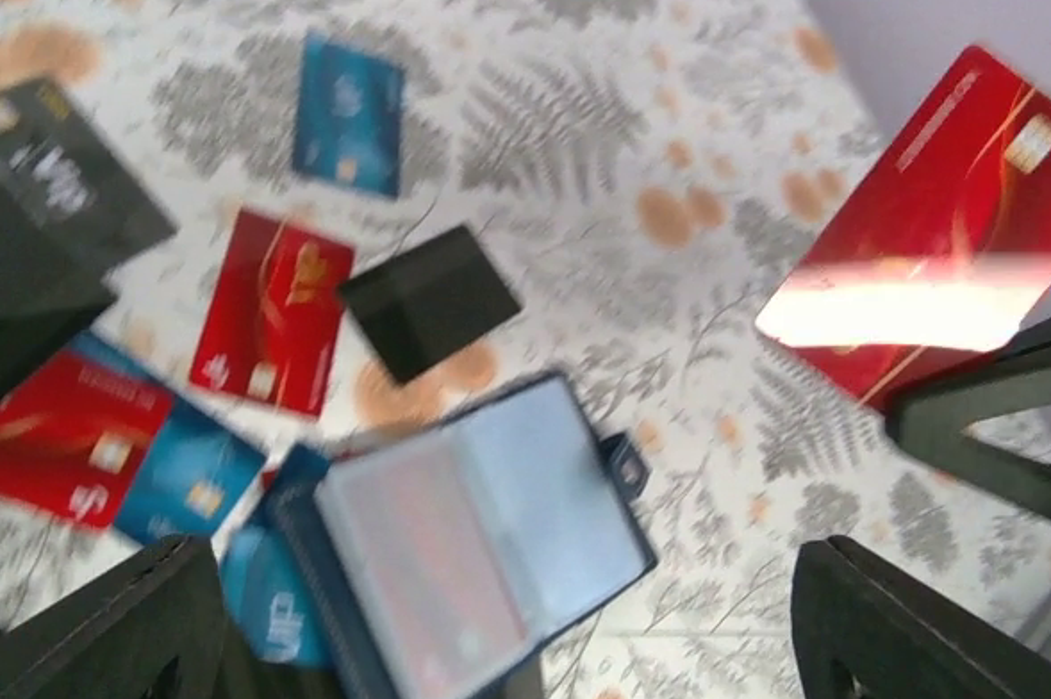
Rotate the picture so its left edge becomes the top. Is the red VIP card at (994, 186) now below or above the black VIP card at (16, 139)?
below

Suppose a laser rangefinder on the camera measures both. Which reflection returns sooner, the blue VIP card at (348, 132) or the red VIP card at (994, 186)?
the red VIP card

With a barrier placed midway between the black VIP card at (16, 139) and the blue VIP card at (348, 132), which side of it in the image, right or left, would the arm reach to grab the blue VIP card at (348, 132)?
right

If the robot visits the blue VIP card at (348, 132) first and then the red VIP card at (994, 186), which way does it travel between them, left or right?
right

